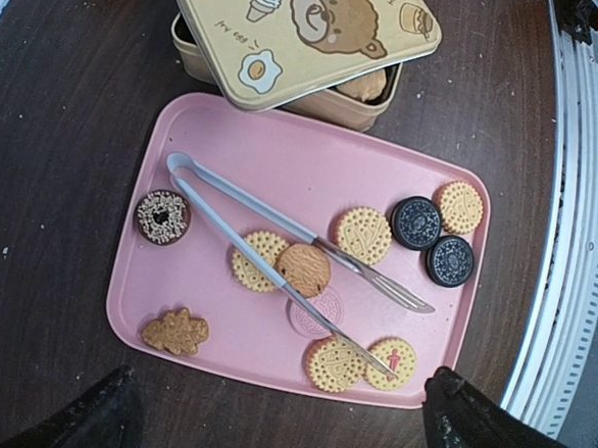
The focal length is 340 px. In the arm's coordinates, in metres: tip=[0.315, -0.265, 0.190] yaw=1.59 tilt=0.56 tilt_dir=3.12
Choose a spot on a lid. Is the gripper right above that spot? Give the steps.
Lid: at (293, 29)
Where the gripper would land: (278, 309)
Gap right in the image ≈ 0.010 m
Gap up in the image ≈ 0.206 m
Image right, in the arm's axes = (cos(yaw), sin(yaw)) = (cos(1.59), sin(1.59)) = (-0.019, 1.000)
Image up, in the arm's axes = (-sin(yaw), cos(yaw)) = (-1.000, -0.019)
Move = gap right × image right + gap up × image up = 0.010 × (-0.019, 1.000) + 0.206 × (-1.000, -0.019) = (-0.206, 0.006) m
Target = tip + move = (0.315, -0.265) + (-0.206, 0.006) = (0.109, -0.259) m
Length of the move = √((-0.206)² + 0.006²) = 0.206 m
Lined up (within 0.02 m)? 0.206 ≥ 0.02, so no
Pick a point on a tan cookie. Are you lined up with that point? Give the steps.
Tan cookie: at (302, 263)
Where the gripper would land: (278, 309)
Gap right in the image ≈ 0.019 m
Gap up in the image ≈ 0.037 m
Image right, in the arm's axes = (cos(yaw), sin(yaw)) = (cos(1.59), sin(1.59)) = (-0.019, 1.000)
Image up, in the arm's axes = (-sin(yaw), cos(yaw)) = (-1.000, -0.019)
Move = gap right × image right + gap up × image up = 0.019 × (-0.019, 1.000) + 0.037 × (-1.000, -0.019) = (-0.037, 0.018) m
Target = tip + move = (0.315, -0.265) + (-0.037, 0.018) = (0.278, -0.247) m
Length of the move = √((-0.037)² + 0.018²) = 0.041 m
Lined up (within 0.02 m)? 0.041 ≥ 0.02, so no
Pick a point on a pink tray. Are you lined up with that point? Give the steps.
Pink tray: at (315, 169)
Where the gripper would land: (278, 309)
Gap right in the image ≈ 0.031 m
Gap up in the image ≈ 0.113 m
Image right, in the arm's axes = (cos(yaw), sin(yaw)) = (cos(1.59), sin(1.59)) = (-0.019, 1.000)
Image up, in the arm's axes = (-sin(yaw), cos(yaw)) = (-1.000, -0.019)
Move = gap right × image right + gap up × image up = 0.031 × (-0.019, 1.000) + 0.113 × (-1.000, -0.019) = (-0.114, 0.029) m
Target = tip + move = (0.315, -0.265) + (-0.114, 0.029) = (0.201, -0.236) m
Length of the move = √((-0.114)² + 0.029²) = 0.118 m
Lined up (within 0.02 m)? 0.118 ≥ 0.02, so no
